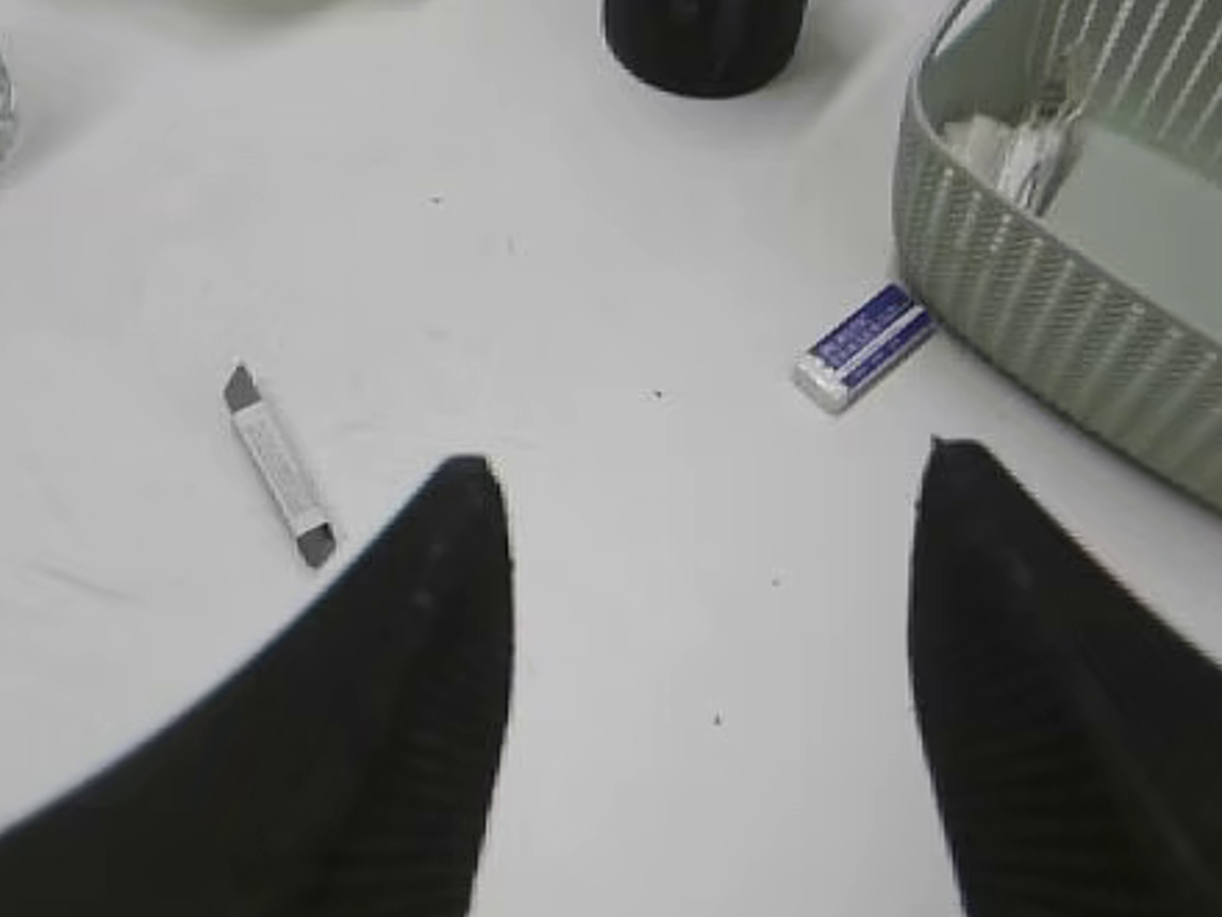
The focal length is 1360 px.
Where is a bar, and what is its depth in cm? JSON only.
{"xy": [279, 459], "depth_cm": 39.9}
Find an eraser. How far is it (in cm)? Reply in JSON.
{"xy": [862, 348], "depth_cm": 44.0}
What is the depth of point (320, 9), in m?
0.506
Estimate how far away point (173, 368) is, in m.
0.421
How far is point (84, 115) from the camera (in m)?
0.469
